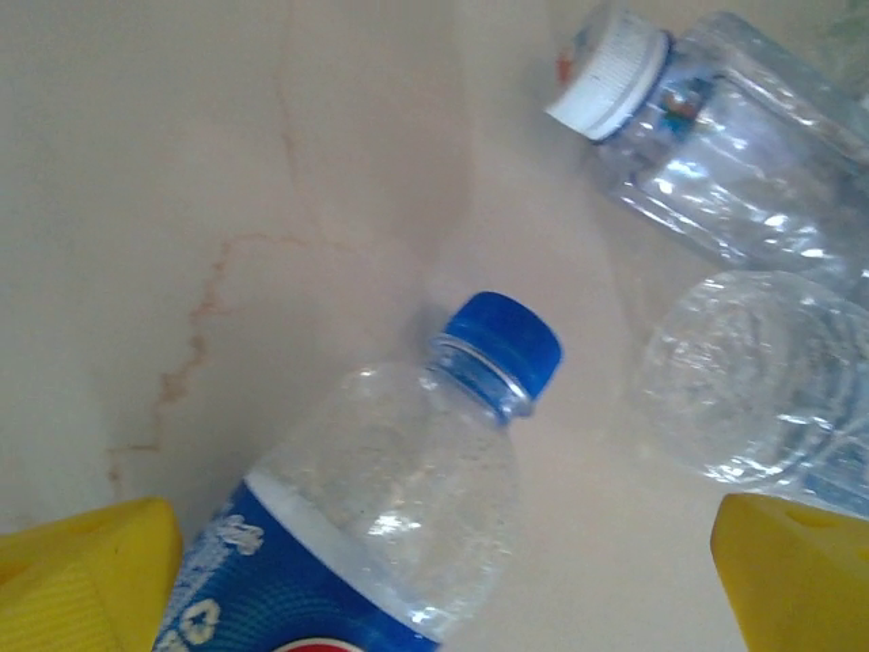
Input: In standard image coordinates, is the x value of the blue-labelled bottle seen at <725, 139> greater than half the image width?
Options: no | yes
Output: yes
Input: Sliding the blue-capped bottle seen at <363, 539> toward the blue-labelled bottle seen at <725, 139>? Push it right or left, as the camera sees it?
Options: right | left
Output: right
